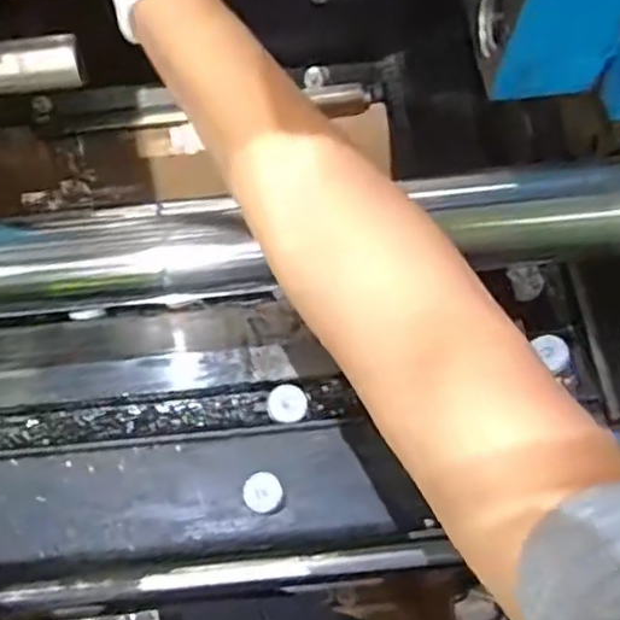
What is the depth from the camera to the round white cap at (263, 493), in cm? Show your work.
Edges: (263, 471), (263, 514)
Actual size across the line of sight ≈ 3.2 cm
Size in pixels = 514 - 471 = 43 px
Focal length ≈ 720 px
Distance = focal length · actual size / size in pixels = 720 · 3.2 / 43 = 53.6 cm
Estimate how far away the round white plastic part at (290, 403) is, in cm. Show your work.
Edges: (266, 403), (308, 403)
Actual size across the line of sight ≈ 3.2 cm
Size in pixels = 308 - 266 = 42 px
Distance = focal length · actual size / size in pixels = 720 · 3.2 / 42 = 54.9 cm
